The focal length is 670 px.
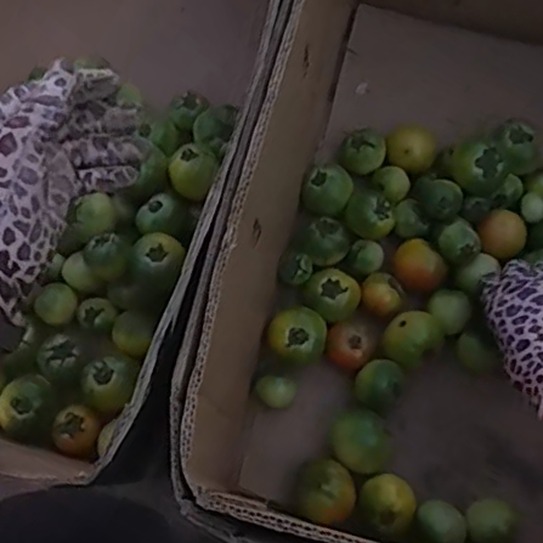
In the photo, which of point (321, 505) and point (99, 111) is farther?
point (321, 505)

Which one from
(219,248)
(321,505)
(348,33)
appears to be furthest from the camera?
(348,33)

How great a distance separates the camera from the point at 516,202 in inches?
23.47

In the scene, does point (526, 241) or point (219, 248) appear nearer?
point (219, 248)

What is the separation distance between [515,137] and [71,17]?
456 millimetres

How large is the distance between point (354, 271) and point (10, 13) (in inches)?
17.43

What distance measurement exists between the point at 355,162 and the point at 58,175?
0.287m

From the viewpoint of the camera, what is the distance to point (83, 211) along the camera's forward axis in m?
0.560

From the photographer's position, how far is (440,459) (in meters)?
0.549

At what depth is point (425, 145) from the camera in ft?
1.974

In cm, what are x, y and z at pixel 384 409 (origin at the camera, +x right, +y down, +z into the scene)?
(9.0, 11.0, 53.2)

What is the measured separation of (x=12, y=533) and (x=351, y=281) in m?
0.391

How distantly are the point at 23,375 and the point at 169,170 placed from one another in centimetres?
20.7

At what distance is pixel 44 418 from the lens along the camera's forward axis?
0.546 meters

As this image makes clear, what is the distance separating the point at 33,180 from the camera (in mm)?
350

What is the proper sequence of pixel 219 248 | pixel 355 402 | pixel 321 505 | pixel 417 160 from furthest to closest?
pixel 417 160 > pixel 355 402 > pixel 321 505 > pixel 219 248

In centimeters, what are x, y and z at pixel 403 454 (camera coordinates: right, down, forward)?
(10.8, 15.0, 54.7)

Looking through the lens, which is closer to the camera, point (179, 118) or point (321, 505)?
point (321, 505)

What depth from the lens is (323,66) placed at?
656mm

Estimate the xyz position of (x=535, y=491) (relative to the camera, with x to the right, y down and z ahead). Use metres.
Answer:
(0.210, 0.175, 0.531)

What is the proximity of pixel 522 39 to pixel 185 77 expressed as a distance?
33.9 centimetres

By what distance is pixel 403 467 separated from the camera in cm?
54.2

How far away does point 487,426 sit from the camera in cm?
55.6
